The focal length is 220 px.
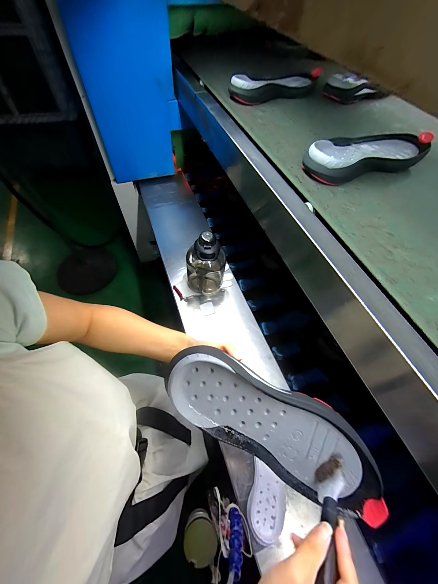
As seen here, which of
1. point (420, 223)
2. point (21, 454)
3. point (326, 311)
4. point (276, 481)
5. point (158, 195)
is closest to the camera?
point (21, 454)

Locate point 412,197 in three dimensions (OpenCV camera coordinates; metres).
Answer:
(0.349, -0.172, 0.414)

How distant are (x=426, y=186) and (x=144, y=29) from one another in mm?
558

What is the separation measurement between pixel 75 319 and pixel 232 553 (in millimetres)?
459

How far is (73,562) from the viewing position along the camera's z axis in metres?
0.155

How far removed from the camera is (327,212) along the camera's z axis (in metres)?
0.386

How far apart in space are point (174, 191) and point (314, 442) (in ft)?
2.654

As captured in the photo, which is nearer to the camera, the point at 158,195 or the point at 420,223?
the point at 420,223

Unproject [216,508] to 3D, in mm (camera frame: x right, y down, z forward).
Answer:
(-10, 506, 513)

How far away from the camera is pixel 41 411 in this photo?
161 millimetres

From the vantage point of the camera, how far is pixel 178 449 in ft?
1.445

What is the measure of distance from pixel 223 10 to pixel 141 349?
513mm

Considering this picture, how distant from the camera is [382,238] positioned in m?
0.366

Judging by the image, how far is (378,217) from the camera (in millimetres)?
385

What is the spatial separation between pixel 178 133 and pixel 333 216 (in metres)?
0.545

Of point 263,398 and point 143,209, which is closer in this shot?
point 263,398

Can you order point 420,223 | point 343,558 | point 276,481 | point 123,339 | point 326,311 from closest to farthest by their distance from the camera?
point 343,558, point 123,339, point 420,223, point 276,481, point 326,311

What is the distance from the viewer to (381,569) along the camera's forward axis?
0.499 metres

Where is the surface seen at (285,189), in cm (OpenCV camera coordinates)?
(11.4, -18.2, 39.4)

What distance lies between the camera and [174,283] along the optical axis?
698 millimetres

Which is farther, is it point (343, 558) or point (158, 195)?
point (158, 195)

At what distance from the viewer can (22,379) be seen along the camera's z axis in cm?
16.2

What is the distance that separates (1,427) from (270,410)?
264 mm
